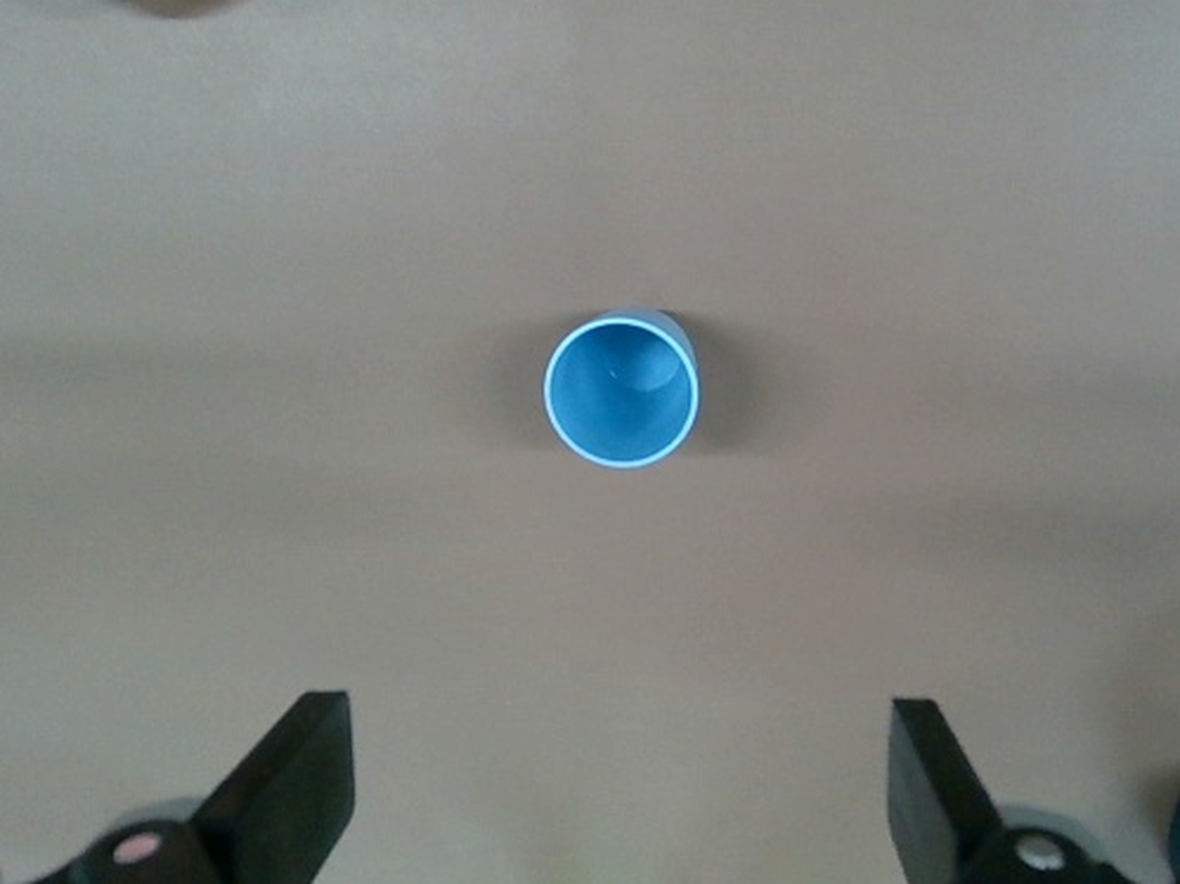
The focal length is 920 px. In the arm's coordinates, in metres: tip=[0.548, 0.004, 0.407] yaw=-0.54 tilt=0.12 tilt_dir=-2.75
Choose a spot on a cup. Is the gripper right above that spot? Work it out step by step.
Cup: pixel (623, 377)
Going straight down, the gripper lands at: (713, 342)
Offset right in the picture ≈ -0.057 m
Offset up in the picture ≈ -0.021 m
Picture right, in the arm's axes = (cos(yaw), sin(yaw)) = (cos(-0.54), sin(-0.54)) = (0.858, -0.514)
Picture up, in the arm's axes = (-sin(yaw), cos(yaw)) = (0.514, 0.858)
Move = offset right × picture right + offset up × picture up = -0.057 × (0.858, -0.514) + (-0.021) × (0.514, 0.858) = (-0.060, 0.011) m
Goal = tip + move = (0.548, 0.004) + (-0.060, 0.011) = (0.488, 0.015) m
Length of the move = √((-0.060)² + 0.011²) = 0.061 m
Lined up (within 0.02 m)? 0.061 ≥ 0.02, so no
